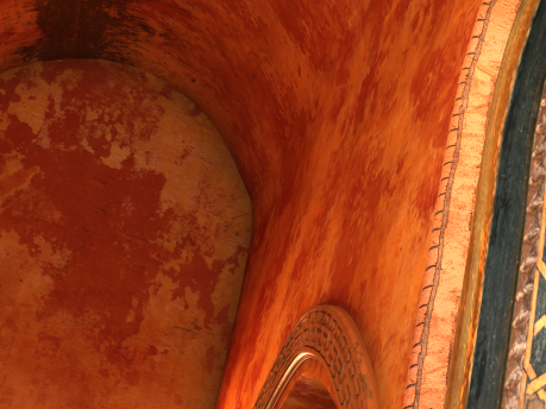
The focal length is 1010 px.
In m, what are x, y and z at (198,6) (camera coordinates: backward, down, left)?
(-6.89, -1.19, 0.44)

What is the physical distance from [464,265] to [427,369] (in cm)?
33

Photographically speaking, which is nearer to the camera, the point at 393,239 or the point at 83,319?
the point at 393,239

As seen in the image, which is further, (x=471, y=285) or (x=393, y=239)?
(x=393, y=239)

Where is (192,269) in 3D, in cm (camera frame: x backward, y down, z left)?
(-737, 45, 53)

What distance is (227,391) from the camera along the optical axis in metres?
6.64

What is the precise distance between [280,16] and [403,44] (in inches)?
73.9

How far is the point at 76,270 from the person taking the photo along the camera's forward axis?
719cm

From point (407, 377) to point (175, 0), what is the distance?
14.5 feet

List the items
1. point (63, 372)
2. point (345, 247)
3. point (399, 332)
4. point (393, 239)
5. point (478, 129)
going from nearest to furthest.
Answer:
point (478, 129) < point (399, 332) < point (393, 239) < point (345, 247) < point (63, 372)

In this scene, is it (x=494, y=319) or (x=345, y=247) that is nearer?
(x=494, y=319)

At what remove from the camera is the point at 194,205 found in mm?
7544

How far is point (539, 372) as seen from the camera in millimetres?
2814

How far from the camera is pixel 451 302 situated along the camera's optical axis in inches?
112

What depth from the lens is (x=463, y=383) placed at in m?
2.75

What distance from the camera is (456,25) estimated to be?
3.74m

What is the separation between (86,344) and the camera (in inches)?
277

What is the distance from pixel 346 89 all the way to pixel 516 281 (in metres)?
2.71

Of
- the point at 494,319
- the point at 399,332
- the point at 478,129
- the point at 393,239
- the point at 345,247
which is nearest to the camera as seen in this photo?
the point at 494,319

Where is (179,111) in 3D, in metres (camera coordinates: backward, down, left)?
(-7.78, -0.63, 0.63)

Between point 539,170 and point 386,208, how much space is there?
3.24 ft

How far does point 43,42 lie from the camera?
24.5 ft

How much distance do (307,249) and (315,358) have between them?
1.04 meters
